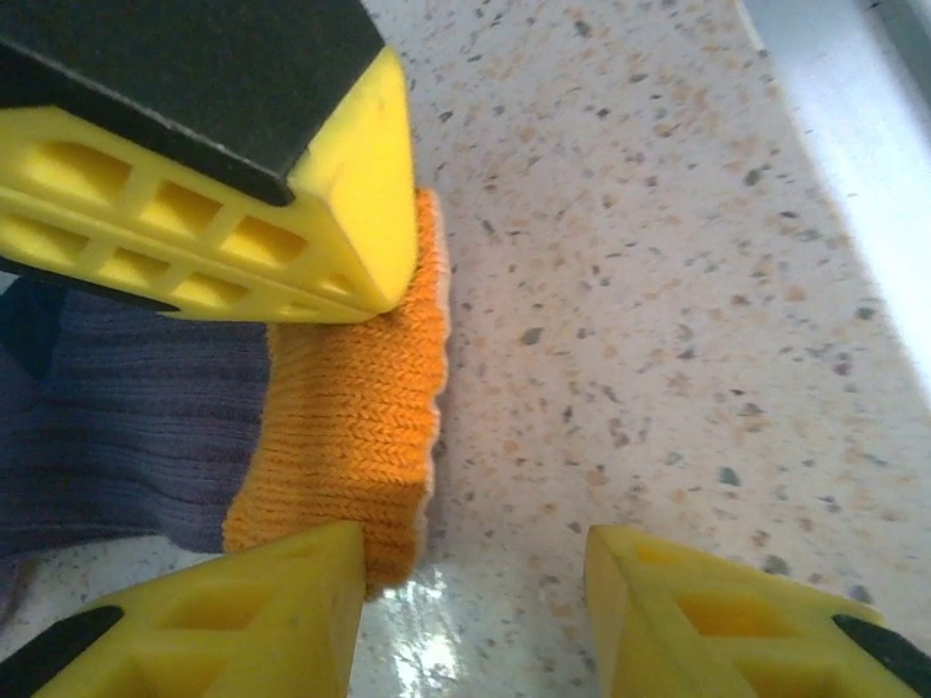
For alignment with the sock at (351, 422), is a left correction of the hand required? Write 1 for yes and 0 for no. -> 1
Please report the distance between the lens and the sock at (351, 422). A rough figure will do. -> 4 inches.
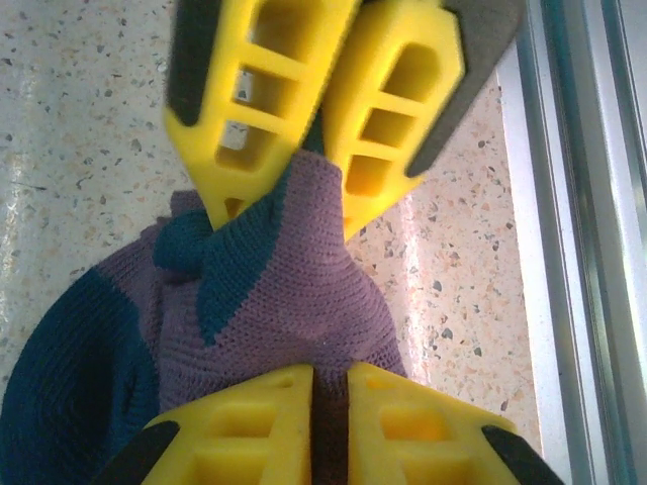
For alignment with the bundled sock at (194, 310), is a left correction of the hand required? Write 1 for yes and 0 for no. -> 1
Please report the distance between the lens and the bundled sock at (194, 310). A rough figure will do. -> 3 inches.
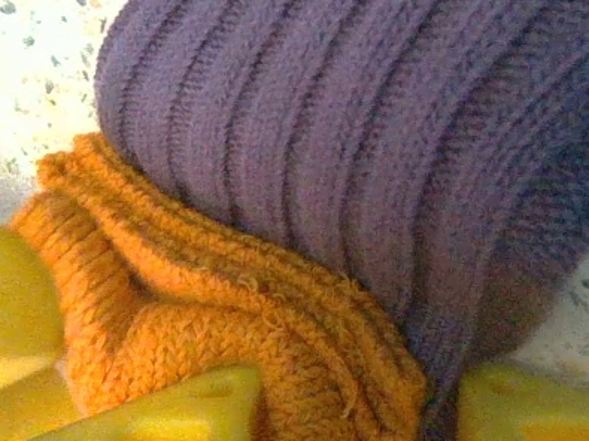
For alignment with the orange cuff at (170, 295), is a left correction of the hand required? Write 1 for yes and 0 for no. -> 1
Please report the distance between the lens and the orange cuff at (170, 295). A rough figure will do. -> 3 inches.
